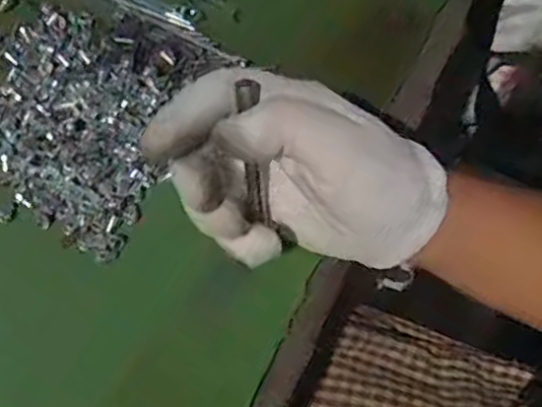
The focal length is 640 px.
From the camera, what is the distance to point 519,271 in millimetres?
325

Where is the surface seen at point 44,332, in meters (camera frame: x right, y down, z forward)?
(-0.150, 0.086, 0.408)

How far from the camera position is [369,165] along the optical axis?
0.880 ft

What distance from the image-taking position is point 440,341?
459mm

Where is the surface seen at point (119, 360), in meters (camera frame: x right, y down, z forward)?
(-0.103, 0.107, 0.420)

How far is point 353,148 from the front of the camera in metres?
0.267

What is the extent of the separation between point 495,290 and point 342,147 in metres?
0.126

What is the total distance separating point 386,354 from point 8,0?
0.327m

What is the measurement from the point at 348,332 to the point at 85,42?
0.804 ft

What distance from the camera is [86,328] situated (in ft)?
1.374

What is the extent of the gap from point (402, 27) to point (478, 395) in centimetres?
24.2

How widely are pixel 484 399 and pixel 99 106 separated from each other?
0.999 feet

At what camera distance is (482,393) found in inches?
16.88

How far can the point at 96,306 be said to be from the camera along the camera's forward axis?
424 millimetres

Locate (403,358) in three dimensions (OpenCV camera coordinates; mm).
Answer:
(88, 105, 436)

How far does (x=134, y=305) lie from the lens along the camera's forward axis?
431mm

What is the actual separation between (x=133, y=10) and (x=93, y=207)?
127mm

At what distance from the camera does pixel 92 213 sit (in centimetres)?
33.1
